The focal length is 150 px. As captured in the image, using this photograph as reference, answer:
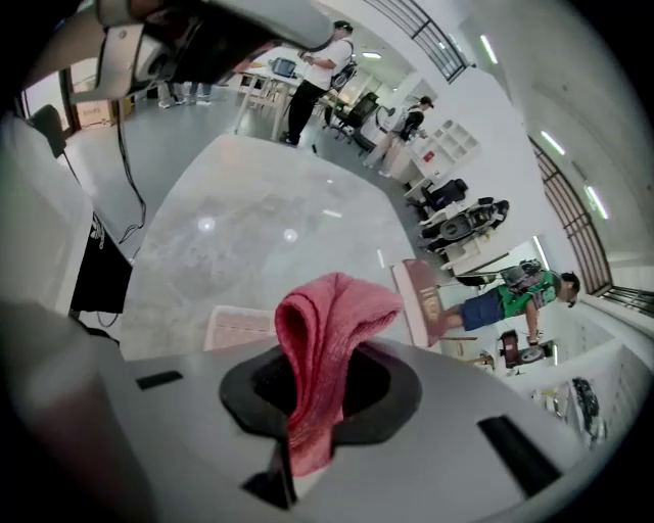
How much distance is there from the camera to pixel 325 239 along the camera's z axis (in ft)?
1.04

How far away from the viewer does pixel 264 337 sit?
168mm

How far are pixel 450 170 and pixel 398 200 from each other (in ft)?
4.52

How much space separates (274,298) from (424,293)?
0.35 meters

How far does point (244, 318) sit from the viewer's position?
0.560ft

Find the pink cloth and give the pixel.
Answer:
(333, 316)

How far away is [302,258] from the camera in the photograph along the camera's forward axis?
0.27 metres

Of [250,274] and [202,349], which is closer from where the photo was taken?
[202,349]

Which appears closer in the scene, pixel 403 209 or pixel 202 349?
pixel 202 349

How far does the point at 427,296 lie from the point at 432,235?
276.5 centimetres

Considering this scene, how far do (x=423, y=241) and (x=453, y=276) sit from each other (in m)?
1.06

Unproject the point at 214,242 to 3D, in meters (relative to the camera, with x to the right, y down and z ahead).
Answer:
(-0.173, -0.020, 0.202)

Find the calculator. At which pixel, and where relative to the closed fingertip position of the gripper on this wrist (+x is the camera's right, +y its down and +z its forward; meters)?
(239, 329), offset (-0.101, 0.037, 0.055)

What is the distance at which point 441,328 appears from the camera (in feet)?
1.09

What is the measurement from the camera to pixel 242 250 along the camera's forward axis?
222 mm

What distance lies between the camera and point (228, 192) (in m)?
0.25

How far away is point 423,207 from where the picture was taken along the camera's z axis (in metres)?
2.83

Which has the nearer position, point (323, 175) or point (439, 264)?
point (323, 175)

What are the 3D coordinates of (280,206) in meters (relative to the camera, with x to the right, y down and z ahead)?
(-0.096, -0.098, 0.295)
